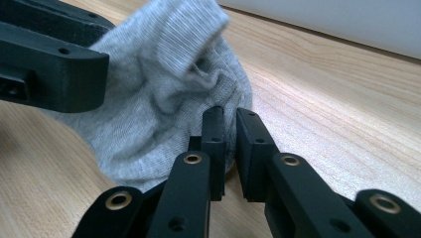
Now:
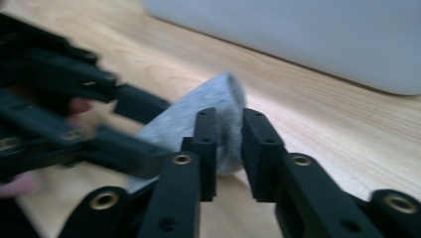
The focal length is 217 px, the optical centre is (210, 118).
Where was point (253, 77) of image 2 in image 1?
[294, 63]
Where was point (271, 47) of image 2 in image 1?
[319, 20]
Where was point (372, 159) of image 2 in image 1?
out of view
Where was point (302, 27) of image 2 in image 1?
out of view
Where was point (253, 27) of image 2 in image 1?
out of view
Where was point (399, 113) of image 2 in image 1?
out of view
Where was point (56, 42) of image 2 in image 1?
moved
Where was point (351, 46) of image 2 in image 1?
out of view
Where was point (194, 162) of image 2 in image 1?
on the gripper
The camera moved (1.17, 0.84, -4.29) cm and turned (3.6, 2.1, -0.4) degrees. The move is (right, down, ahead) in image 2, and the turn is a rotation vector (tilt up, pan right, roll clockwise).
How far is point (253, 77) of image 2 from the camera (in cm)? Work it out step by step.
Same point in image 1: (294, 63)
Lens distortion: small
Without the rotation = (294, 63) rotated by (-3.6, -2.1, 0.4) degrees = (284, 78)
Shift in x = 284 - 253 = 31 px
Pixels from centre = 284 - 210 = 74 px
Depth = (focal length · move right - pixels from centre · move ahead) / shift = (217 · 1.17 - 74 · (-4.29)) / 31 = (253.89 - (-317.46)) / 31 = 571.35 / 31 = 18.4 cm
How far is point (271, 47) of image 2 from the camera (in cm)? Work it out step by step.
Same point in image 1: (319, 20)
Lens distortion: small
Without the rotation = (319, 20) rotated by (-3.6, -2.1, 0.4) degrees = (307, 38)
Shift in x = 307 - 271 = 36 px
Pixels from centre = 307 - 210 = 97 px
Depth = (focal length · move right - pixels from centre · move ahead) / shift = (217 · 1.17 - 97 · (-4.29)) / 36 = (253.89 - (-416.13)) / 36 = 670.02 / 36 = 18.6 cm
